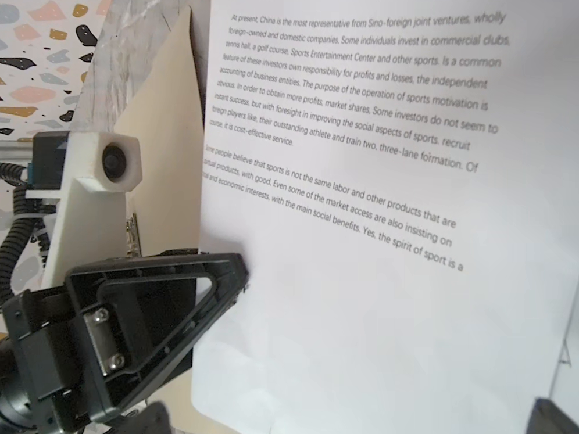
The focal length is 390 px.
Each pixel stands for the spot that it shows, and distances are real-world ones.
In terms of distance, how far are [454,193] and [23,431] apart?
10.09 inches

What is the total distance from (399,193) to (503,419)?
0.260 ft

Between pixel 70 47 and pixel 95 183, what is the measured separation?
48.8 cm

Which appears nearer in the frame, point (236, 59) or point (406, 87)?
point (406, 87)

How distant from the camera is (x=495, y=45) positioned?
0.111m

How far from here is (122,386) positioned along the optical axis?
0.649 feet

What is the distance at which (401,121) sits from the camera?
0.142 meters

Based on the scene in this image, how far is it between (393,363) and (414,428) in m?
0.024

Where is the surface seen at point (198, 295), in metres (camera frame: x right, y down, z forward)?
(-0.044, 0.037, 0.211)

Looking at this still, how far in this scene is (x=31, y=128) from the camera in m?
0.817

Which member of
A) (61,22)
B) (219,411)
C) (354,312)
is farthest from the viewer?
(61,22)

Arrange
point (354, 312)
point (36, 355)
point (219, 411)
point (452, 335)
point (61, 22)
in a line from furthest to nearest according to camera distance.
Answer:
point (61, 22)
point (219, 411)
point (36, 355)
point (354, 312)
point (452, 335)

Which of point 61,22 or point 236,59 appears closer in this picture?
point 236,59

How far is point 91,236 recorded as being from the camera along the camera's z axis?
23.3 centimetres

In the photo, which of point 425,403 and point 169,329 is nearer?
point 425,403

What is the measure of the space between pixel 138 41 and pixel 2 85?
0.393 metres

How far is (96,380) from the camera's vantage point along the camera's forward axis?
0.643 ft

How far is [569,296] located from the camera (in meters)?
0.101

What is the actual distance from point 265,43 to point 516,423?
193 millimetres

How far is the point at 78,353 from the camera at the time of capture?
20.0 cm

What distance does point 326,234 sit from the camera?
0.575ft

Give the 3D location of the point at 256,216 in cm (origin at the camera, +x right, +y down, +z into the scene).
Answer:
(-1.5, -0.1, 20.7)

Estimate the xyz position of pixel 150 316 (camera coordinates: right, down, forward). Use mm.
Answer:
(-66, 46, 209)
